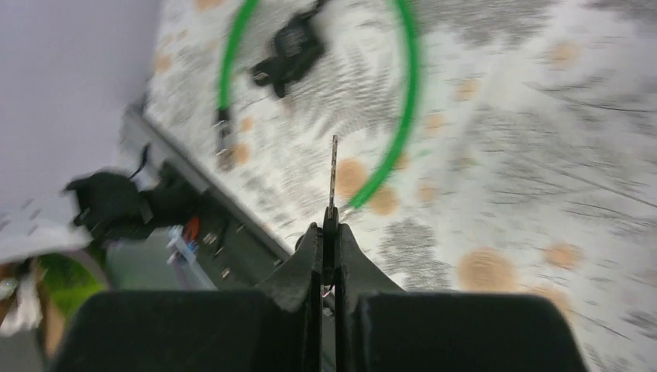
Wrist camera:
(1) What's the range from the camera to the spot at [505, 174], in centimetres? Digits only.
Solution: 24.1
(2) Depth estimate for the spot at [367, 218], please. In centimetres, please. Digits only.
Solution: 31.9
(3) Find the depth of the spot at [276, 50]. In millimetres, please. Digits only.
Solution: 347
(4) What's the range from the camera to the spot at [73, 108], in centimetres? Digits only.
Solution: 61.5
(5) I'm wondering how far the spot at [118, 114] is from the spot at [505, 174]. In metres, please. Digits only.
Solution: 0.722
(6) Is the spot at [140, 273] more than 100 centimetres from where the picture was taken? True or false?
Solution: False
